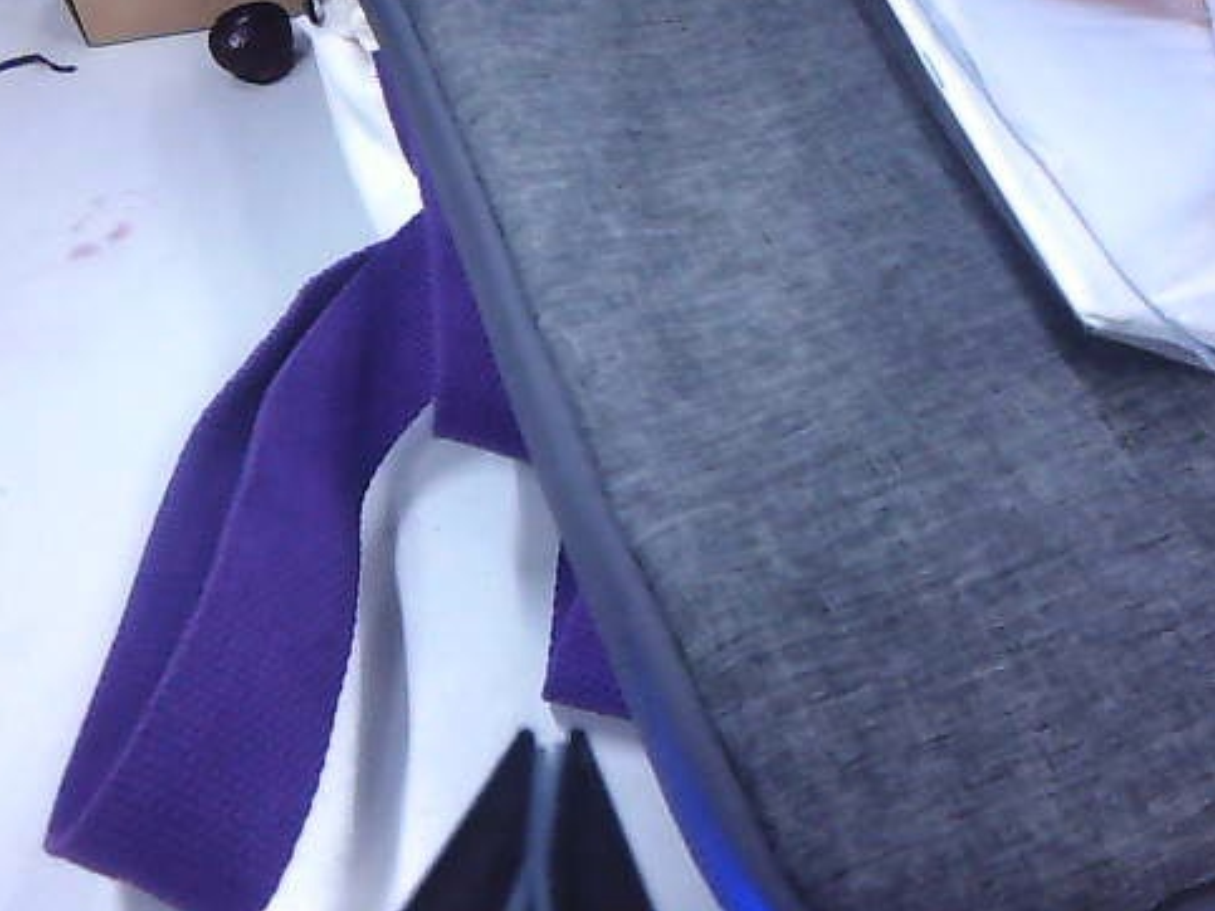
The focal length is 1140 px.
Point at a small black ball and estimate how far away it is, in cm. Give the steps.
Location: (252, 39)
Endpoints: (252, 3), (252, 84)
Size in the image = 84 - 3 = 81 px
Actual size: about 2.9 cm
Distance from the camera = focal length * actual size / size in the image = 1140 * 2.9 / 81 = 40.8 cm
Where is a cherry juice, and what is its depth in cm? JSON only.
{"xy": [99, 230], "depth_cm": 36.0}
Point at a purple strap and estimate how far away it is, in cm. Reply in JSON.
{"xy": [240, 562], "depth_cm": 20.0}
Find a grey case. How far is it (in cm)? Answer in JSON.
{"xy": [843, 335], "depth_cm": 18.2}
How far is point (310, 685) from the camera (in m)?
0.202
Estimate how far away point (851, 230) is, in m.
0.201
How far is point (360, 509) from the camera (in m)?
0.244
